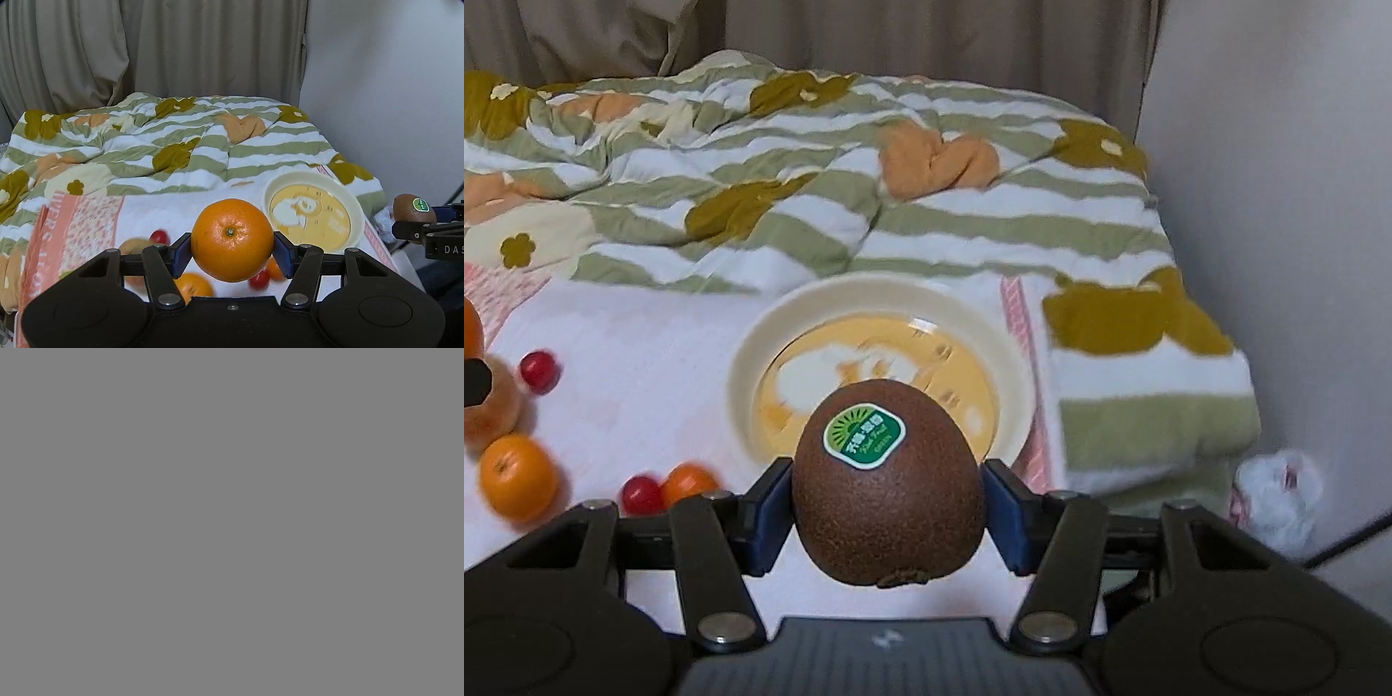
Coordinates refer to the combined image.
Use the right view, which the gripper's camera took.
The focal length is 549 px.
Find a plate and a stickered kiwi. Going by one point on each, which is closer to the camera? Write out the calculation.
Plate: at (763, 358), depth ~ 37.9 cm
Stickered kiwi: at (889, 484), depth ~ 11.5 cm
Compare the depths: 11.5 < 37.9
Answer: stickered kiwi
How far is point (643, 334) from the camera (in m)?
0.41
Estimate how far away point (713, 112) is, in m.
1.05
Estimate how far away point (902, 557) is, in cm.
11.4
